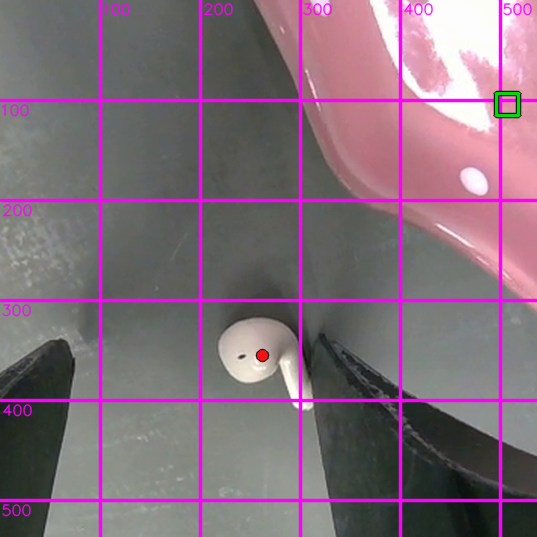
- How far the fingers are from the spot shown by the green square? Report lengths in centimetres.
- roughly 8.9 centimetres
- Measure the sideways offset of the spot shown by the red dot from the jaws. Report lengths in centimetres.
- 1.7 centimetres right
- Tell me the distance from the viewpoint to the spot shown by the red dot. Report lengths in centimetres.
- roughly 14.2 centimetres
